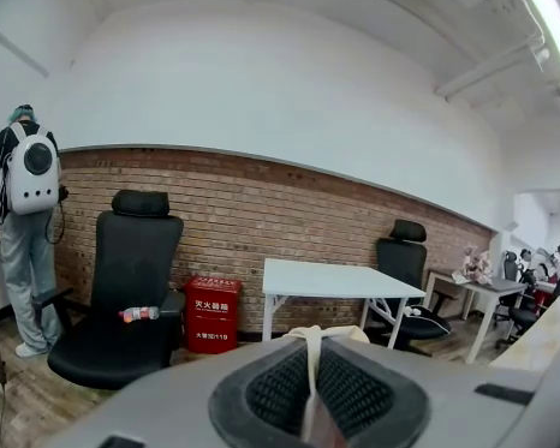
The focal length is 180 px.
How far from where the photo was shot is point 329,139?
1294mm

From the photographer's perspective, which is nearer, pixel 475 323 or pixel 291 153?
pixel 291 153

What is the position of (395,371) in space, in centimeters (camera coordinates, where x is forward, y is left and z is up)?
(5.0, -4.5, -6.0)

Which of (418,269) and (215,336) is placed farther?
(418,269)

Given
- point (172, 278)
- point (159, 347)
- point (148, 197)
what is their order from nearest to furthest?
1. point (159, 347)
2. point (148, 197)
3. point (172, 278)

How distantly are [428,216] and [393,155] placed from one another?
829 millimetres

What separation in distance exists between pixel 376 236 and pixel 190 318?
1.652 metres

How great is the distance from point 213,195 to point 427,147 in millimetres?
2005

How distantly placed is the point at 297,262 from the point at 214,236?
0.646 m

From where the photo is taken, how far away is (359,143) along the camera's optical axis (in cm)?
132.1

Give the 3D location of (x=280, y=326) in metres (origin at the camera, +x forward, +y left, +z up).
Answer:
(1.413, 0.018, -0.867)

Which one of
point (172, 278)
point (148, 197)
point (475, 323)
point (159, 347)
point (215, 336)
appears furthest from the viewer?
point (475, 323)

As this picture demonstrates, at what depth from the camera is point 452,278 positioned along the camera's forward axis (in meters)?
1.219

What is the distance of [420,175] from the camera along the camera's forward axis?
139.5cm

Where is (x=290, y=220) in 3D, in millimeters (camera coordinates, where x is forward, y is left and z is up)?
(1410, -77, 29)

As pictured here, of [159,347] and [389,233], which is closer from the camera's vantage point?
[159,347]

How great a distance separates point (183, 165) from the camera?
1.330 meters

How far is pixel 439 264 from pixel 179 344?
2.515 m

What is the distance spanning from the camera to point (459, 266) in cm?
164.9

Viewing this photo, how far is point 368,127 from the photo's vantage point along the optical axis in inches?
52.28

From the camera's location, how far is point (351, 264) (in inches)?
57.58

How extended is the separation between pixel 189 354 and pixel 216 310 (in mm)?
444

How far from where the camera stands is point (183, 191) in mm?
1333
